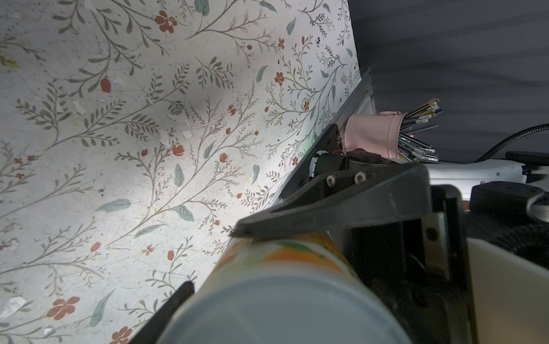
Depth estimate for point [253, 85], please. Approximately 30.2 cm.
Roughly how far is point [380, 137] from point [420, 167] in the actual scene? Roughly 39.5 cm in a straight line.
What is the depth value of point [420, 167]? Somewhere near 9.2 cm.
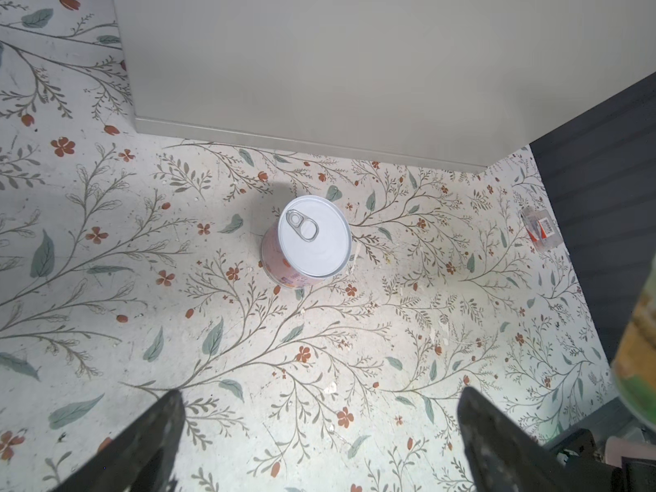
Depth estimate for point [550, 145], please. Approximately 67.9 cm.
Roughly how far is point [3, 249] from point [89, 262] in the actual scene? Roughly 5.2 cm in a straight line.
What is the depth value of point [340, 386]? Somewhere near 28.9 cm.
